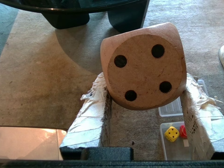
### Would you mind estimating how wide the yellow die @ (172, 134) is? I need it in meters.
approx. 0.054 metres

